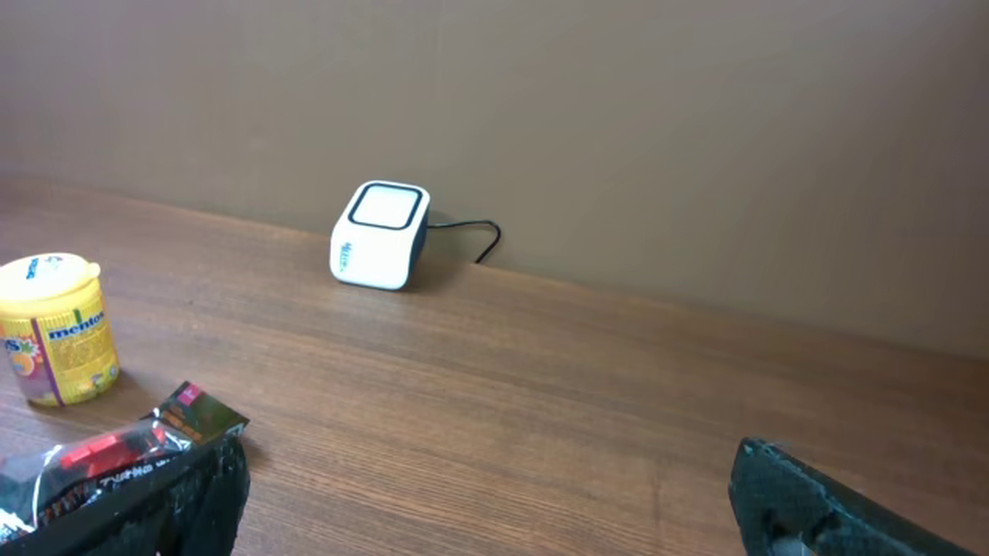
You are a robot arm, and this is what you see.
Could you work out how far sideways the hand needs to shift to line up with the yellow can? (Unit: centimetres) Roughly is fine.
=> 28 left
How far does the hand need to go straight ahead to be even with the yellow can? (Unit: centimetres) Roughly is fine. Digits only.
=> 20
